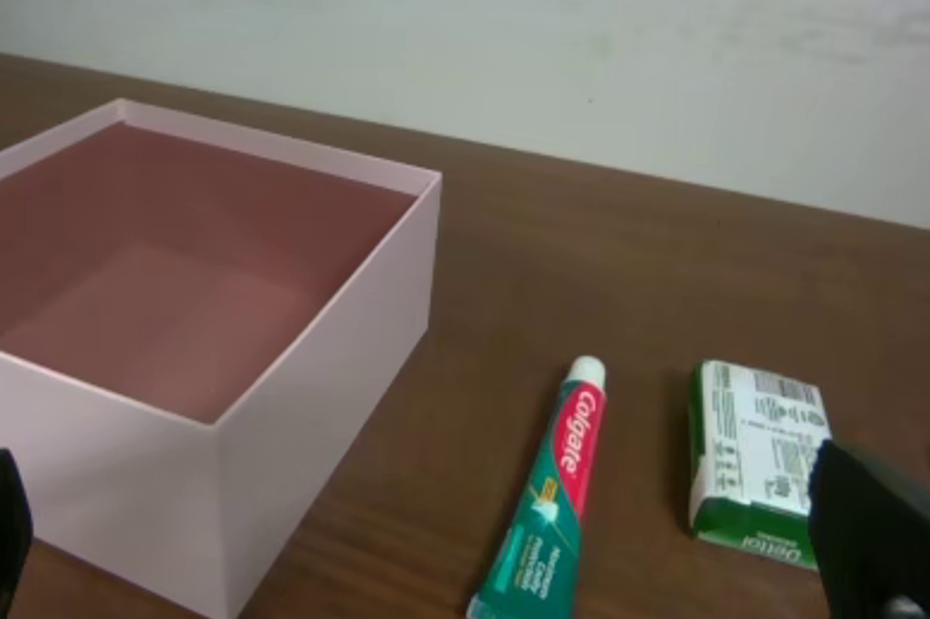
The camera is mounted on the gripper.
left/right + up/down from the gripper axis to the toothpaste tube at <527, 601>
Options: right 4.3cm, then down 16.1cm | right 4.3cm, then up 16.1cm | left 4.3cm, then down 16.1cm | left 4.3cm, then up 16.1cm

right 4.3cm, then down 16.1cm

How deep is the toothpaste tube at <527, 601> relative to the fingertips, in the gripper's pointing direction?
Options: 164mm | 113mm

113mm

